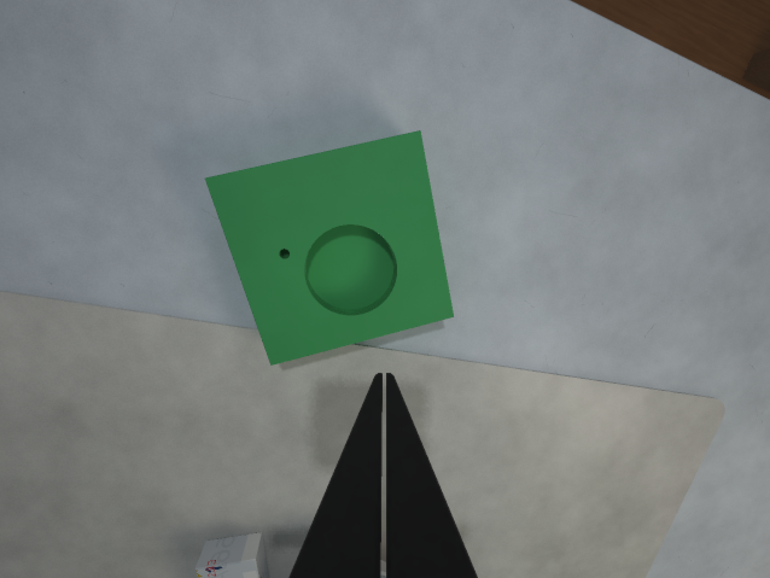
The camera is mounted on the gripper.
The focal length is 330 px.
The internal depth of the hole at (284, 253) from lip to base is 0.6 centimetres.
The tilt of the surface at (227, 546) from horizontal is 90°.
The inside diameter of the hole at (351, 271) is 5.1 centimetres.
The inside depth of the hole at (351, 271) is 1.2 centimetres.
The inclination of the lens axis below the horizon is 74°.
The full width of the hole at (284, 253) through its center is 0.5 centimetres.
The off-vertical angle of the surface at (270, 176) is 90°.
